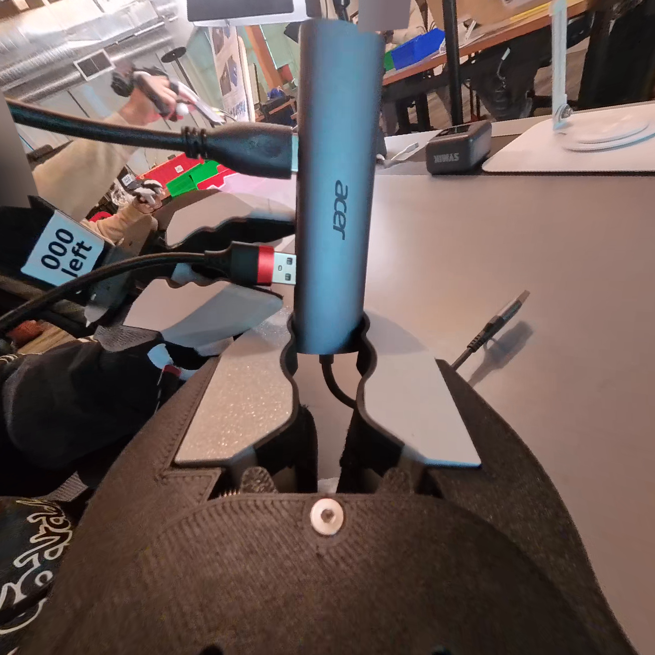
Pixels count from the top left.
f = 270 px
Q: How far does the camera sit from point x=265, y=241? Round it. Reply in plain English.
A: Point x=265, y=241 sits 13 centimeters from the camera.
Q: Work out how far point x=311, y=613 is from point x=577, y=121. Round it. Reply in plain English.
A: The Euclidean distance from point x=311, y=613 to point x=577, y=121 measures 57 centimeters.
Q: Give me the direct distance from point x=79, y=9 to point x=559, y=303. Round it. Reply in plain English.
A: Point x=79, y=9 and point x=559, y=303 are 695 centimeters apart.
